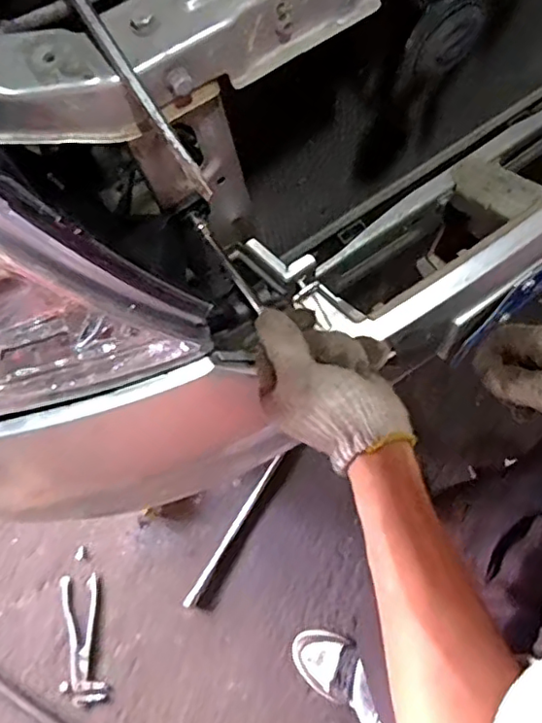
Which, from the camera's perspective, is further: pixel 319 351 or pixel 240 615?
pixel 240 615

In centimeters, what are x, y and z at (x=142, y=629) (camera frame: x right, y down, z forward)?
(-26.5, 56.2, 140.4)

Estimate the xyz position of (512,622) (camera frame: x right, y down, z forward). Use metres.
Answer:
(0.169, 0.178, 0.422)

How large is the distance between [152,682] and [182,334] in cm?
112.0

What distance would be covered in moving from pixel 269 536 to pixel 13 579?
573mm

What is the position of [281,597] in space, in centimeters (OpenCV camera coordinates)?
(3.2, 50.6, 138.8)

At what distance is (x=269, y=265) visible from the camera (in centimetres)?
57.2

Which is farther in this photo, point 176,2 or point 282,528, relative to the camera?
point 282,528

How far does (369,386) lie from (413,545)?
102 millimetres

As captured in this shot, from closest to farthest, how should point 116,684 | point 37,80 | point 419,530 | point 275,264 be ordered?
point 37,80, point 419,530, point 275,264, point 116,684

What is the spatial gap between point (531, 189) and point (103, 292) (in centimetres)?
59.5

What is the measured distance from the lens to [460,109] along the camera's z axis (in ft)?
2.677

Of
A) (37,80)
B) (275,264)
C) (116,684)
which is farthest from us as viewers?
(116,684)

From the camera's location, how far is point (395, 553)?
0.366m

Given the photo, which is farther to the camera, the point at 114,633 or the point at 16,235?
the point at 114,633

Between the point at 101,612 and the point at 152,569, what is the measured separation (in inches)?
5.48

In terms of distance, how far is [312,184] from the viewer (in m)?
0.791

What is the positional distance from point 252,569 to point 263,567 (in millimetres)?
27

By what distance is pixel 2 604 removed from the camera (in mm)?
1456

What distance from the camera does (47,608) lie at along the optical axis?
57.10 inches

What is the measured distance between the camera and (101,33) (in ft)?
1.098

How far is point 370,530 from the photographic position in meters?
0.379

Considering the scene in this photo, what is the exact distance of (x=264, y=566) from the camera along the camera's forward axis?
4.612 feet
